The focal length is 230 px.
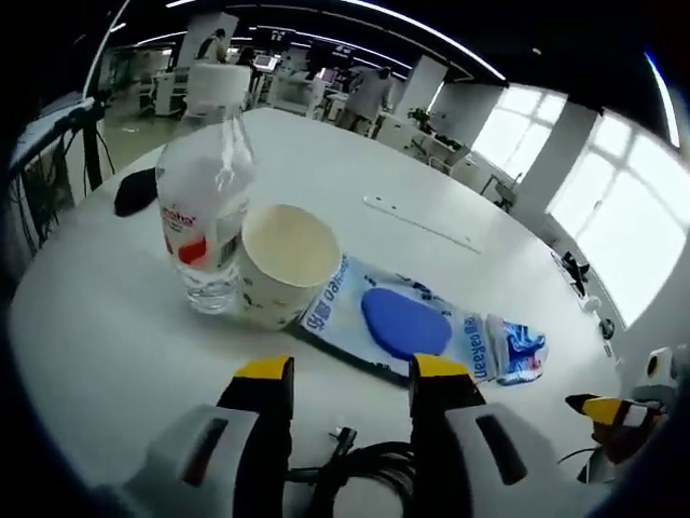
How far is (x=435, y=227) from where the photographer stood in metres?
0.44

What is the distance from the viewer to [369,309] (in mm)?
215

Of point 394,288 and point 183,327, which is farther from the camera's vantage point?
point 394,288

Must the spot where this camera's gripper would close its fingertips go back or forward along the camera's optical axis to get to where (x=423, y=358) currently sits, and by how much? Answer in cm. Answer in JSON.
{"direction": "back", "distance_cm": 2.9}

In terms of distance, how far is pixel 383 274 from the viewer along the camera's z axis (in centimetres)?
26.0

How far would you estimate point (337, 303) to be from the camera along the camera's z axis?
20.1 cm

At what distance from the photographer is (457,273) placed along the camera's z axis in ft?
1.15

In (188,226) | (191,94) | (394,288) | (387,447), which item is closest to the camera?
(191,94)

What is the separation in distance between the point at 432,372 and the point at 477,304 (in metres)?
0.28

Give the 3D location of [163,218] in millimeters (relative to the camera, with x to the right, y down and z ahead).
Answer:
(-107, -22, 95)

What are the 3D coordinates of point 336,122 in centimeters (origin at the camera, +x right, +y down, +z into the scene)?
(-18.7, -167.5, 249.2)

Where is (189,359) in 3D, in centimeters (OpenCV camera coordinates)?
(-12.2, 7.8, 12.5)

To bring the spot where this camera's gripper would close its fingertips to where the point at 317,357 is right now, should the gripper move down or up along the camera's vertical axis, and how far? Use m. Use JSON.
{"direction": "down", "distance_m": 0.033}

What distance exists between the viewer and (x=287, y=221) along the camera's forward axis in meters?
0.16

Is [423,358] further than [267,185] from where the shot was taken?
No

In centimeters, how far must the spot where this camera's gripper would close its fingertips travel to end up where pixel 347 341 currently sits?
6.1

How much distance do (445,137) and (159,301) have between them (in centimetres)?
374.2

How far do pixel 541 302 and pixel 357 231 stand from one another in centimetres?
52.7

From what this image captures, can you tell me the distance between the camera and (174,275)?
165 mm

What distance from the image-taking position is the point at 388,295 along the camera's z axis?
9.40 inches

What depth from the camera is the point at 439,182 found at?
745 mm

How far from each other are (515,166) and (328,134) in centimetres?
346.4

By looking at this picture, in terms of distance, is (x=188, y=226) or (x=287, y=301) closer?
(x=188, y=226)

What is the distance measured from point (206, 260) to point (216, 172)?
53 mm

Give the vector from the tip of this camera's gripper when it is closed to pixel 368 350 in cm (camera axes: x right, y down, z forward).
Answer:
(1.7, 3.0, 6.0)

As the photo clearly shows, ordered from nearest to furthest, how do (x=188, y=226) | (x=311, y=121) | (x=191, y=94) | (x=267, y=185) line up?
(x=191, y=94)
(x=188, y=226)
(x=267, y=185)
(x=311, y=121)

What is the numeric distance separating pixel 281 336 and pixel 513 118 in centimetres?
461.6
